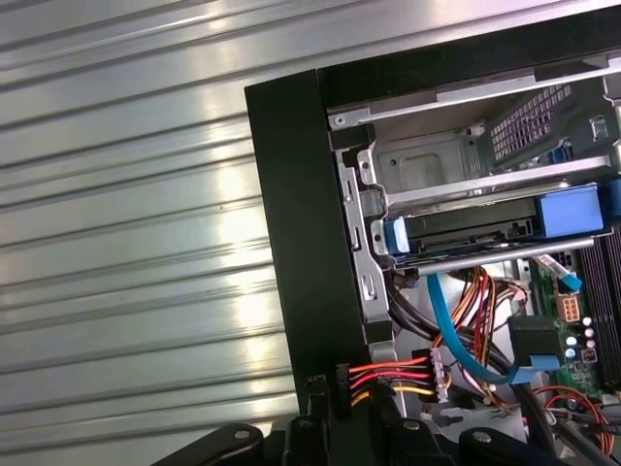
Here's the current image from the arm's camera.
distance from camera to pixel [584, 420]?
29.3 cm
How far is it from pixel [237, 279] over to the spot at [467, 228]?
22.7 cm
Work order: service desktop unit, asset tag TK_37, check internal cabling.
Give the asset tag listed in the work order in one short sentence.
The asset tag is TK_37.
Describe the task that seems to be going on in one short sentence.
A gripper is working on the cabling inside an open computer case.
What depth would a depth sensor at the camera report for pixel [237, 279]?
35.7 cm
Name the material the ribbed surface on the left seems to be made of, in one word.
Metal
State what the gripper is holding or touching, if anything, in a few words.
a black connector with colored wires
